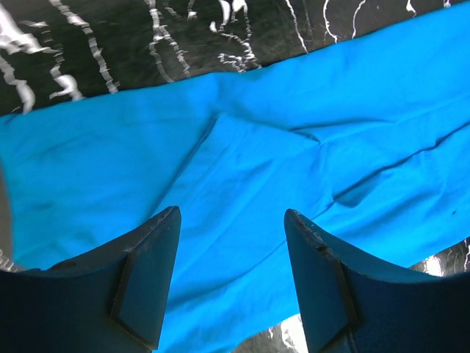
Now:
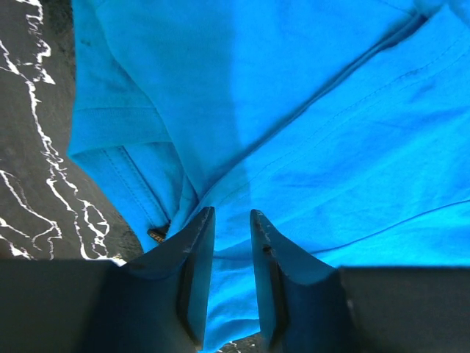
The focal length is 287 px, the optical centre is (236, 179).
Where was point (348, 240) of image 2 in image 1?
[247, 267]
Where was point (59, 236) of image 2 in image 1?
hidden
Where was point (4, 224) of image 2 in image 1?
out of view
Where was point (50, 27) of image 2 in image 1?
out of view
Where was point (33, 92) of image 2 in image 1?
out of view
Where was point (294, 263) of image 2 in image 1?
on the gripper
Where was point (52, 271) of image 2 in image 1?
on the gripper
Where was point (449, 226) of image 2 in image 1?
hidden
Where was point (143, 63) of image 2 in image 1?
[54, 187]
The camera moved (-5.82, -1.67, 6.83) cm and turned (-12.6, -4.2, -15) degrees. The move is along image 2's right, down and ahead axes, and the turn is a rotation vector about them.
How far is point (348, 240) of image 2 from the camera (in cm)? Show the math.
Same point in image 1: (247, 267)
Lens distortion: small
Without the rotation = (247, 267) rotated by (12.6, 4.2, 15) degrees = (253, 205)
Disparity in x = 253 − 348 = -95 px
Pixels from centre = 253 − 236 = 17 px
Depth = (focal length × move right − pixels from centre × move ahead) / disparity = (287 × (-5.82) − 17 × 6.83) / (-95) = (-1670.34 − 116.11) / (-95) = -1786.45 / (-95) = 18.8 cm
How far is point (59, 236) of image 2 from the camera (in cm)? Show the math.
Same point in image 1: hidden, so can't triangulate
Estimated depth ≈ 17.3 cm
